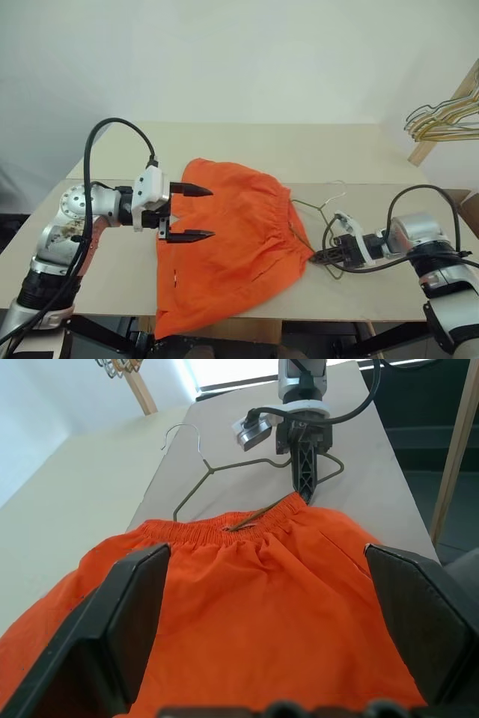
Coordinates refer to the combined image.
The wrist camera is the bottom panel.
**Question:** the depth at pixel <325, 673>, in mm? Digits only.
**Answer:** 220

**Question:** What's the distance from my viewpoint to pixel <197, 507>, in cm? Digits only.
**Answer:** 43.7

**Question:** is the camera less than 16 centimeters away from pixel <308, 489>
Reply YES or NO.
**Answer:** NO

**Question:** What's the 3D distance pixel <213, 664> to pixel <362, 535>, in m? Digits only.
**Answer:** 0.171

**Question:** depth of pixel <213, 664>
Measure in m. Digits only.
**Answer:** 0.249

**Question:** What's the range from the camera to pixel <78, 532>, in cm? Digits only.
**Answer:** 49.9

